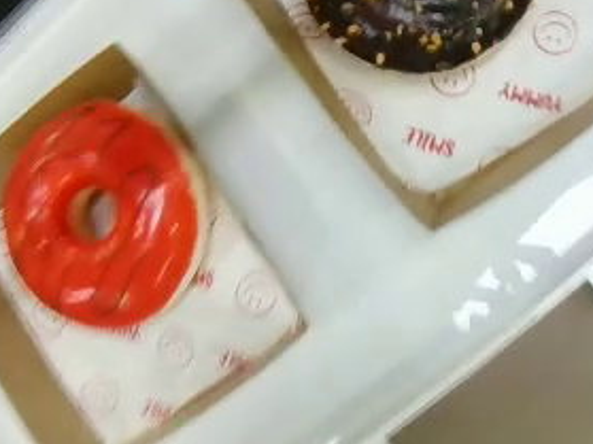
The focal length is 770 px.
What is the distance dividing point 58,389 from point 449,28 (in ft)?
0.75

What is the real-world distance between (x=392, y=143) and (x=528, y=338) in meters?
0.10

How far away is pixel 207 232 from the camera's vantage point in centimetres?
30.6

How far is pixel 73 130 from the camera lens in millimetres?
305

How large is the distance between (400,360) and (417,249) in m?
0.04

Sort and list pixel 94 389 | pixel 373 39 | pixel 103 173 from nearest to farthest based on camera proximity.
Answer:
pixel 373 39 < pixel 103 173 < pixel 94 389

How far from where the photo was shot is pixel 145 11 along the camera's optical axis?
329 millimetres

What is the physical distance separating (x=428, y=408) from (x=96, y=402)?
14.6 cm

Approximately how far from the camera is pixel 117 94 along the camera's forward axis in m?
0.32

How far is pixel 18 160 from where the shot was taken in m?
0.32

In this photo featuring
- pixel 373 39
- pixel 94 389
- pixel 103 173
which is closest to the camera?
pixel 373 39

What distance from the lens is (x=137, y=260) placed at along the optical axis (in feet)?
0.98

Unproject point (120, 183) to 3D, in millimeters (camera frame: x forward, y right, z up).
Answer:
(299, -70, 15)

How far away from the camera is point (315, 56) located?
12.08 inches

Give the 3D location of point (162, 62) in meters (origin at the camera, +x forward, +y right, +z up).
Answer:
(0.327, -0.058, 0.069)

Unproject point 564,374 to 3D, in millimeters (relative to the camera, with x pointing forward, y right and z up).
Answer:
(294, 107, -62)

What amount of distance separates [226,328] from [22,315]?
99 millimetres

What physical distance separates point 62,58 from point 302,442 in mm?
201

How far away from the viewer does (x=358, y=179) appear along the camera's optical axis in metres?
0.31

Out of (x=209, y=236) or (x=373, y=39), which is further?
(x=209, y=236)

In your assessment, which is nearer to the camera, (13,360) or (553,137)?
(553,137)

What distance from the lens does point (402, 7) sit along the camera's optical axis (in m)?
0.27

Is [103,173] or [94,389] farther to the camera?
[94,389]
